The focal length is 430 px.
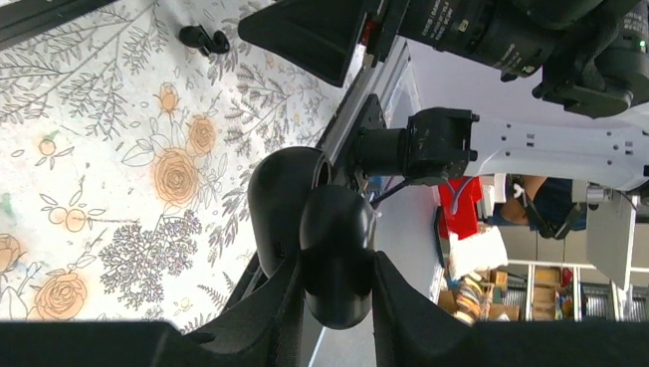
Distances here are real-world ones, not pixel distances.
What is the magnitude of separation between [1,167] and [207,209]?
0.14 metres

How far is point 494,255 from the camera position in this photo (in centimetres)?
330.4

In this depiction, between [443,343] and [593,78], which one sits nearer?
[443,343]

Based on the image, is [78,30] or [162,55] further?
[162,55]

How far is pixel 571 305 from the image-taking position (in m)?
3.71

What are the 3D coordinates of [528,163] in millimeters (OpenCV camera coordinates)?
(228, -22, 468)

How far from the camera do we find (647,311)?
358.6 cm

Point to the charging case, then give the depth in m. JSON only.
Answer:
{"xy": [335, 257], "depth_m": 0.126}

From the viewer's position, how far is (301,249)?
13.6 cm

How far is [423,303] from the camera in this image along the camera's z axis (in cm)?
9.3

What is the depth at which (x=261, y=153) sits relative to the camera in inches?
15.66

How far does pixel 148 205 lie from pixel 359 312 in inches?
7.84

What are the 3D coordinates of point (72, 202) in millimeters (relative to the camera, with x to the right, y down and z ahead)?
(-140, 11, 244)

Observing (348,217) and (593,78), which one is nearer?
(348,217)

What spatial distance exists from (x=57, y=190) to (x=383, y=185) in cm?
47.1

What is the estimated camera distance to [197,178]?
327mm

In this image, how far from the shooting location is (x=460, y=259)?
3.36 m

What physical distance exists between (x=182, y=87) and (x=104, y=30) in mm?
64
